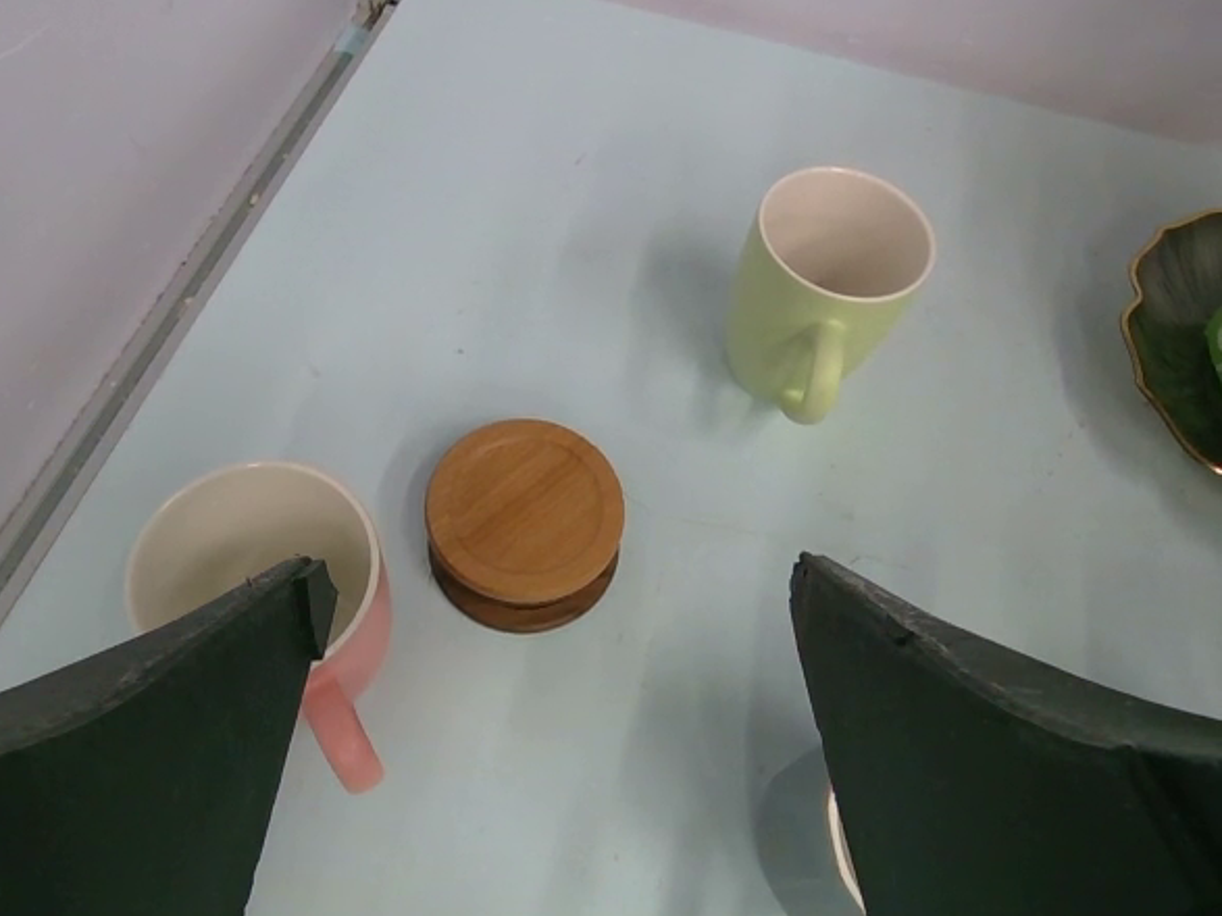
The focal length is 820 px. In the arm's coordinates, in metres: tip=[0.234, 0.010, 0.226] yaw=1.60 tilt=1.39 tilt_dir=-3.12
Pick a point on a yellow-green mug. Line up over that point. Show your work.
Yellow-green mug: pixel (839, 244)
Spot straight below the gripper: (528, 784)
Error right in the picture ≈ 0.150 m
Error up in the picture ≈ 0.246 m
Picture right, in the arm's axes = (cos(yaw), sin(yaw)) = (cos(1.60), sin(1.60)) = (-0.029, 1.000)
Picture up, in the arm's axes = (-sin(yaw), cos(yaw)) = (-1.000, -0.029)
Move = error right · picture right + error up · picture up = 0.150 · (-0.029, 1.000) + 0.246 · (-1.000, -0.029) = (-0.250, 0.143) m
New position = tip + move = (0.234, 0.010) + (-0.250, 0.143) = (-0.016, 0.153) m
Length of the move = √((-0.250)² + 0.143²) = 0.288 m
Lined up to begin with (within 0.02 m)? 0.288 ≥ 0.02, so no
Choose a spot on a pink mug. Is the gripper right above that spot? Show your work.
Pink mug: pixel (244, 519)
Spot straight below the gripper: (528, 784)
Error right in the picture ≈ -0.110 m
Error up in the picture ≈ 0.080 m
Picture right, in the arm's axes = (cos(yaw), sin(yaw)) = (cos(1.60), sin(1.60)) = (-0.029, 1.000)
Picture up, in the arm's axes = (-sin(yaw), cos(yaw)) = (-1.000, -0.029)
Move = error right · picture right + error up · picture up = -0.110 · (-0.029, 1.000) + 0.080 · (-1.000, -0.029) = (-0.077, -0.112) m
New position = tip + move = (0.234, 0.010) + (-0.077, -0.112) = (0.157, -0.102) m
Length of the move = √((-0.077)² + (-0.112)²) = 0.136 m
Lined up (within 0.02 m)? 0.136 ≥ 0.02, so no
